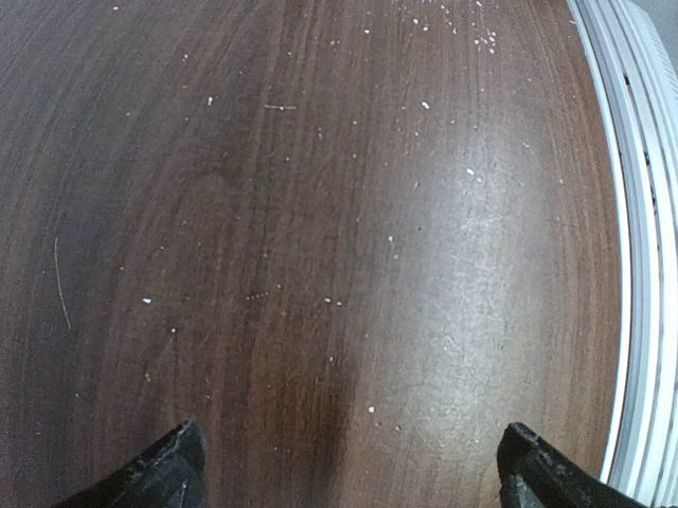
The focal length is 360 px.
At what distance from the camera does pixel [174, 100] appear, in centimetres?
18.7 centimetres.
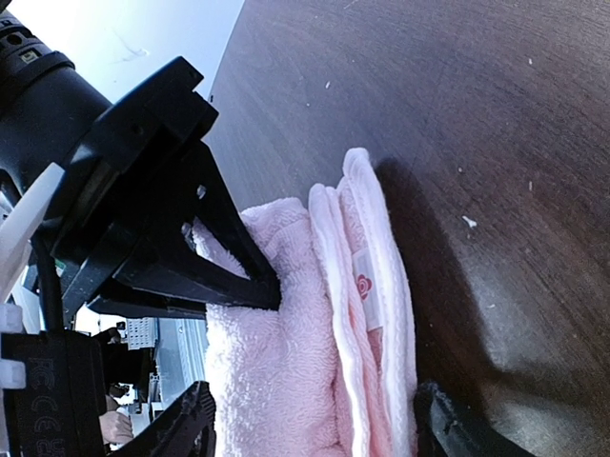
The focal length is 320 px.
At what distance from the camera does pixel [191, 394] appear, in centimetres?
7.9 centimetres.
